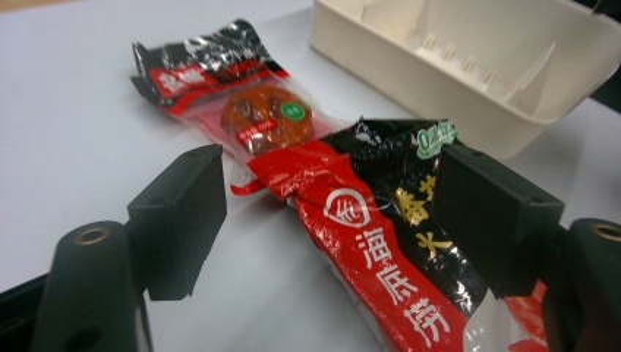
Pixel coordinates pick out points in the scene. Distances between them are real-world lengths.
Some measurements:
Prompt: What is the direct line distance between the spot at pixel (601,135) and the spot at pixel (46,270)?
Response: 47.4 centimetres

Prompt: distance camera the spot at pixel (362,301)
Response: 14.6 centimetres

Prompt: checking depth order, the spot at pixel (44,143) or the spot at pixel (567,198) nearer the camera?
Response: The spot at pixel (44,143)

Prompt: Which is farther away in this picture, the spot at pixel (46,270) or the spot at pixel (194,257)?
Response: The spot at pixel (46,270)

Prompt: Between the spot at pixel (194,257) and the spot at pixel (362,301), what's the distance?
Response: 9.2 centimetres

